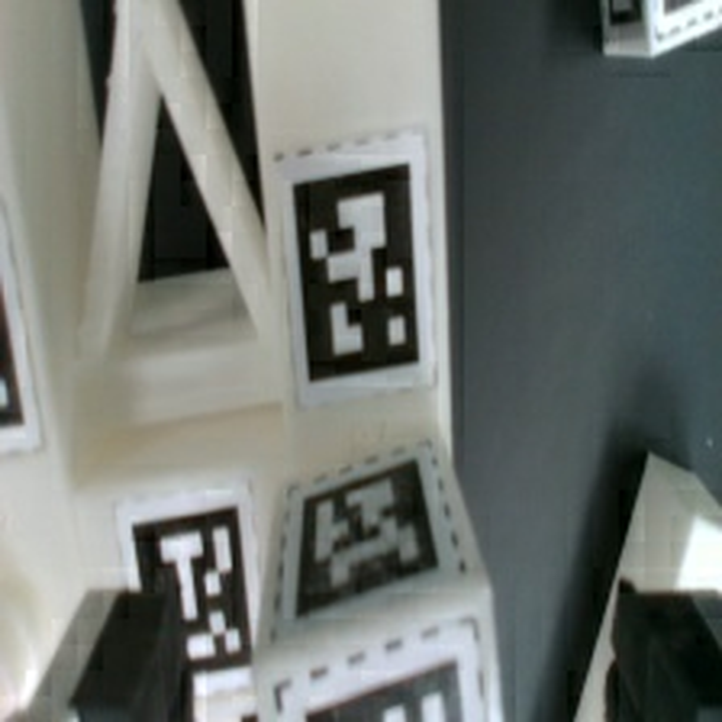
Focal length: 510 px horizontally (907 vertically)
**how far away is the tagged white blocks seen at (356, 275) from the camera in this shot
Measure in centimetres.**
9.6 centimetres.

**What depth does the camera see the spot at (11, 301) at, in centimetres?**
9.5 centimetres.

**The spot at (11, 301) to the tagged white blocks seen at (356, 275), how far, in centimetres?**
6.4 centimetres.

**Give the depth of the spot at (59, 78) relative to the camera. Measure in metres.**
0.104 metres.

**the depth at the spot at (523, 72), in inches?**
7.1 inches.

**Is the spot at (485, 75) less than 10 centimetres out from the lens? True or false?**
False.

